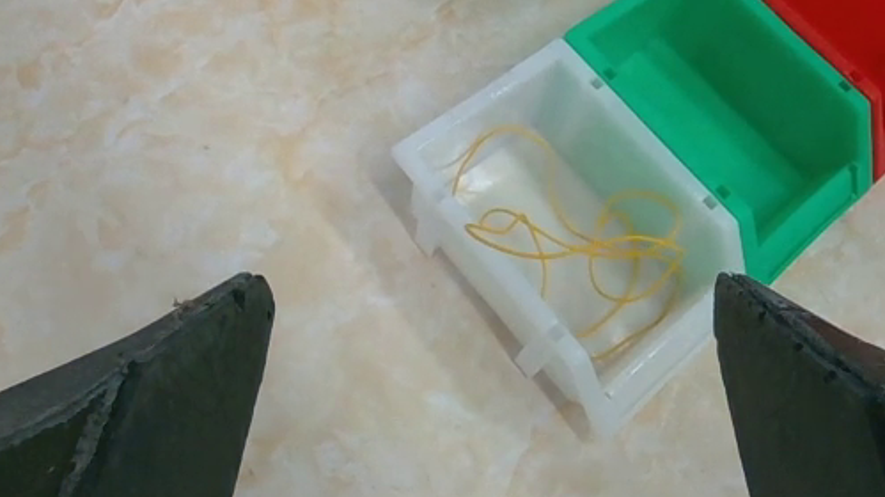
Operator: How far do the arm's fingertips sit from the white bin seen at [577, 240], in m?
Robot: 0.321
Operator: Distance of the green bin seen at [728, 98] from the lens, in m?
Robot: 0.516
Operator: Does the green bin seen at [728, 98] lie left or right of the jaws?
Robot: right
